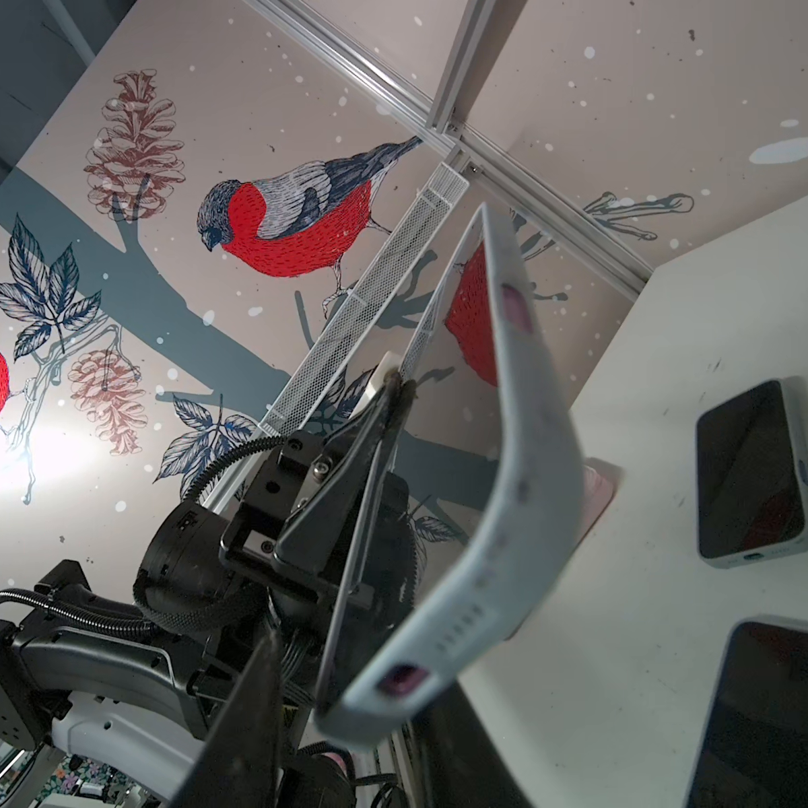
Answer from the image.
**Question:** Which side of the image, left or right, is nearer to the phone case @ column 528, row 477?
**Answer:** right

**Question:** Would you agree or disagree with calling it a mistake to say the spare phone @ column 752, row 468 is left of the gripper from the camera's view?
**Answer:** agree

